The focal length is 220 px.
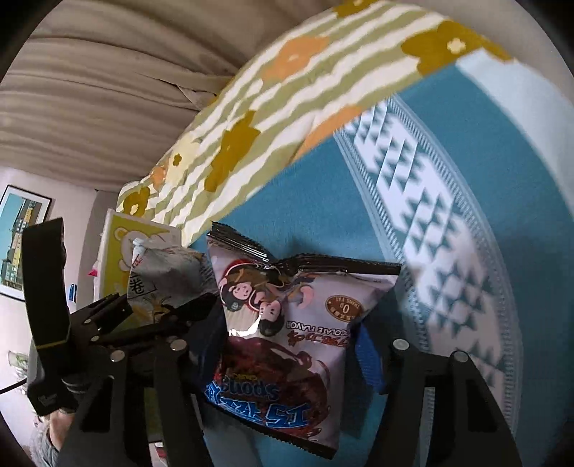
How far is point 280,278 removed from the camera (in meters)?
0.102

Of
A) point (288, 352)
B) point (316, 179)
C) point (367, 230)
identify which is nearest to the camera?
point (288, 352)

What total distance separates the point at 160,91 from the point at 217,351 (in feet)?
4.281

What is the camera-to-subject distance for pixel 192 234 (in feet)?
2.268

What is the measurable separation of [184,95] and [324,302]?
128.8 centimetres

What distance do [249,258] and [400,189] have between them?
0.346 feet

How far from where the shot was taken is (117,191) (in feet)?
4.166

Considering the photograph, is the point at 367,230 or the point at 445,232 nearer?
the point at 445,232

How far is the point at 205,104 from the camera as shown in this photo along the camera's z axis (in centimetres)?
95.0

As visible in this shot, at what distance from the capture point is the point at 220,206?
1.968 feet

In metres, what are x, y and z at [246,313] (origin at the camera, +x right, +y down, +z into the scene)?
(-0.018, 0.029, 0.091)

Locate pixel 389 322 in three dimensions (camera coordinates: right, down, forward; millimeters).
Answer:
(63, 47, 119)

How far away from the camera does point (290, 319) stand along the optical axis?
91 mm

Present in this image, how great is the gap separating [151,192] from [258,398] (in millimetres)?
1262

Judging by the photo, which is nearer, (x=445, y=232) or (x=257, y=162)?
(x=445, y=232)

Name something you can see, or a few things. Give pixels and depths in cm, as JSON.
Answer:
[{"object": "green box", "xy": [122, 252], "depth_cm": 21.2}, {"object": "pale chocolate sponge snack bag", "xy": [294, 331], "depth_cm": 9.0}, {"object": "blue patterned cloth", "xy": [466, 162], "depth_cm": 9.8}]

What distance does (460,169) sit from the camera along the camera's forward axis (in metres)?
0.101

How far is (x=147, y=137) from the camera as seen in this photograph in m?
1.083
